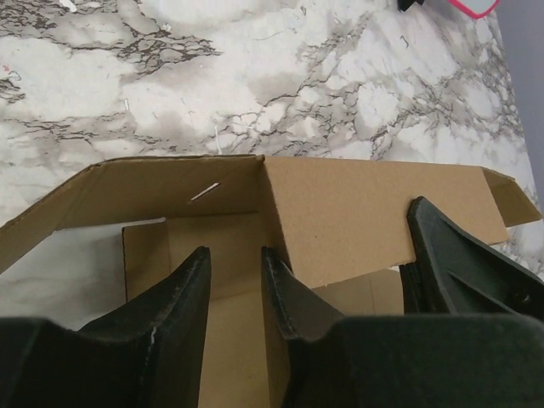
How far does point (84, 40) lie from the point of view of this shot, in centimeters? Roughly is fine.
I'd estimate 19 cm.
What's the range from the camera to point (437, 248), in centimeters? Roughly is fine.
Depth: 18 cm.
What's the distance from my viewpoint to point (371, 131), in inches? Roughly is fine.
It's about 13 in away.
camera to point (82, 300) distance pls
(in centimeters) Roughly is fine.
It's roughly 17 cm from the lens.
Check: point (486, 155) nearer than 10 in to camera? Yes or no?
no
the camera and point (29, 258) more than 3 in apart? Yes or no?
yes
